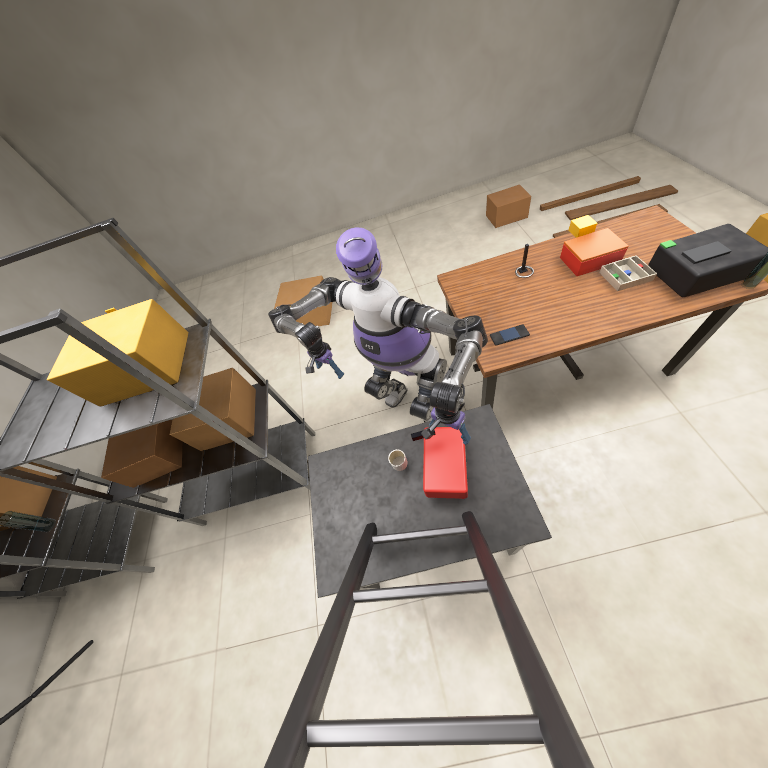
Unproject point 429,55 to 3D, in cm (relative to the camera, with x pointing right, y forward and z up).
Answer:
(40.1, 281.6, 289.6)

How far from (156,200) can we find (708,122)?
5.312 metres

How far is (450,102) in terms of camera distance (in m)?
3.115

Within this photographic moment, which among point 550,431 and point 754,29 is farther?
point 754,29

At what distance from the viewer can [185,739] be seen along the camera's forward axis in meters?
1.623

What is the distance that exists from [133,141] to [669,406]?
15.538 ft

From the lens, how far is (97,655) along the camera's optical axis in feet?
6.307

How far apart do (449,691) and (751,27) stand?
4.953 m

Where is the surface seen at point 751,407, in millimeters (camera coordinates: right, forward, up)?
(2161, 1878, -138)

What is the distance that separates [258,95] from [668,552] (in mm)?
4388

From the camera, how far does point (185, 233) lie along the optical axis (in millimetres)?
3584

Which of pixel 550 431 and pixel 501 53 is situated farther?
pixel 501 53

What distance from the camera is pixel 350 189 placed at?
140.23 inches

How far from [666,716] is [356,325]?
2124mm

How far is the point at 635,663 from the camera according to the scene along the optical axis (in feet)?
4.684

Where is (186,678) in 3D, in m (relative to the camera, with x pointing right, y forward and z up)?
(-1.090, 1.762, -1.625)

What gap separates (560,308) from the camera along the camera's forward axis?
1.645 metres

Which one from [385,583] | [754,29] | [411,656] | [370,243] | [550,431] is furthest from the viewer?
[754,29]

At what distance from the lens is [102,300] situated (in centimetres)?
317.8

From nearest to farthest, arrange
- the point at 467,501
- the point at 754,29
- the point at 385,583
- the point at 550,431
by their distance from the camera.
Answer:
the point at 467,501 → the point at 385,583 → the point at 550,431 → the point at 754,29

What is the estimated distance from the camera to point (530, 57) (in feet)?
9.727

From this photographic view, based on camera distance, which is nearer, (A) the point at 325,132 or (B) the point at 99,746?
(B) the point at 99,746

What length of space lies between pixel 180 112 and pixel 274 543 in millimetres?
3636
